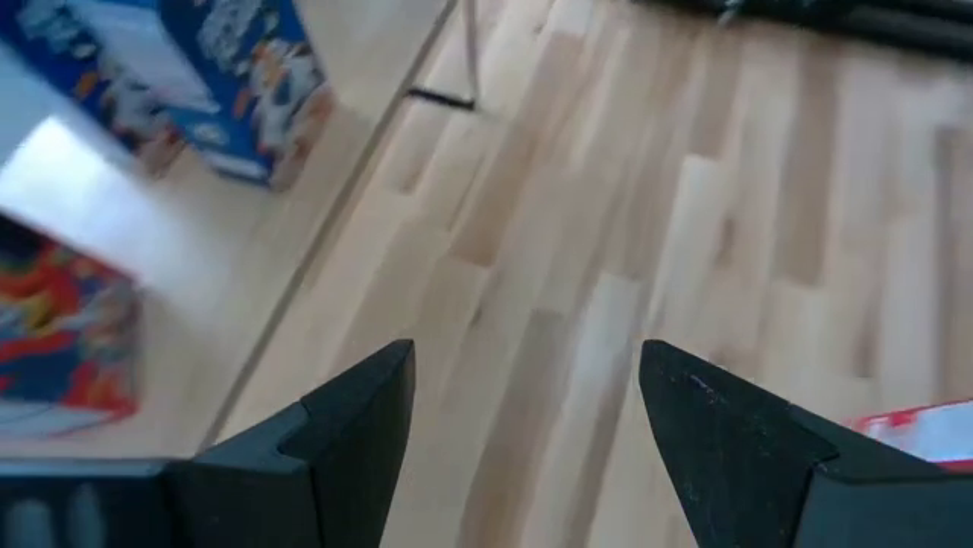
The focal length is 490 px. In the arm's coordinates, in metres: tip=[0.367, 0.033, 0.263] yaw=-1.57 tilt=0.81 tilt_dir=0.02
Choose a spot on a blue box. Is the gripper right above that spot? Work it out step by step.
Blue box: pixel (46, 32)
Spot straight below the gripper: (515, 474)
Offset right in the picture ≈ -0.193 m
Offset up in the picture ≈ 0.149 m
Picture right, in the arm's axes = (cos(yaw), sin(yaw)) = (cos(-1.57), sin(-1.57)) = (0.001, -1.000)
Picture up, in the arm's axes = (-sin(yaw), cos(yaw)) = (1.000, 0.001)
Move = offset right · picture right + offset up · picture up = -0.193 · (0.001, -1.000) + 0.149 · (1.000, 0.001) = (0.149, 0.193) m
New position = tip + move = (0.367, 0.033) + (0.149, 0.193) = (0.516, 0.226) m
Length of the move = √(0.149² + 0.193²) = 0.244 m
Lined up (within 0.02 m)? 0.244 ≥ 0.02, so no
